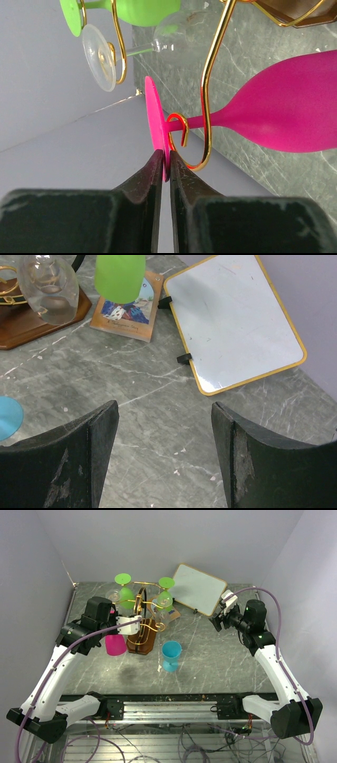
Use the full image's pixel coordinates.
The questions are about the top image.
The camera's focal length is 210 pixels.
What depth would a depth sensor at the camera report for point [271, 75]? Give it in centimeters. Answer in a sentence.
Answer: Along the camera's viewing axis, point [271, 75] is 15.0 cm out.
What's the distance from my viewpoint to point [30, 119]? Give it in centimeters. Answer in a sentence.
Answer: The distance from the camera to point [30, 119] is 56.4 cm.
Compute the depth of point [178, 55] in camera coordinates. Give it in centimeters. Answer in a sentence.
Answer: Looking through the camera, point [178, 55] is about 26.9 cm away.
